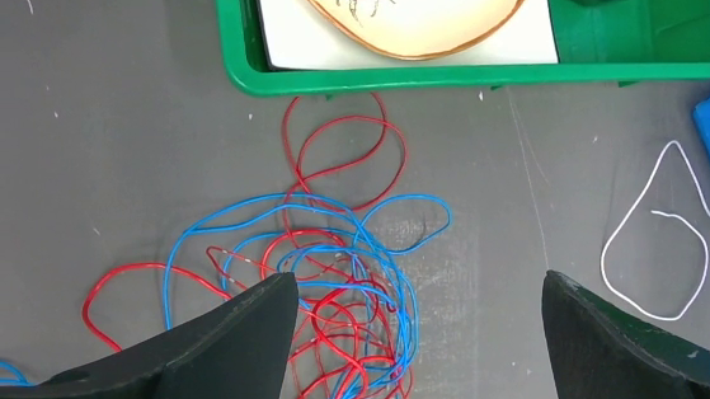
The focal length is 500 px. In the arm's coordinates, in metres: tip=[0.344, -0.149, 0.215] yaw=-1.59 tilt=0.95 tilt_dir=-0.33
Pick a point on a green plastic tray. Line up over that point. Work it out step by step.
Green plastic tray: pixel (662, 34)
Where the gripper would land: (303, 255)
Offset right in the image ≈ 0.299 m
Offset up in the image ≈ 0.182 m
Image right, in the arm's axes = (cos(yaw), sin(yaw)) = (cos(-1.59), sin(-1.59)) = (-0.019, -1.000)
Image up, in the arm's axes = (-sin(yaw), cos(yaw)) = (1.000, -0.019)
Move = offset right × image right + offset up × image up = 0.299 × (-0.019, -1.000) + 0.182 × (1.000, -0.019) = (0.176, -0.302) m
Target = tip + move = (0.344, -0.149) + (0.176, -0.302) = (0.520, -0.451) m
Length of the move = √(0.176² + (-0.302)²) = 0.350 m
Lined up before the move (within 0.02 m)? 0.350 ≥ 0.02, so no
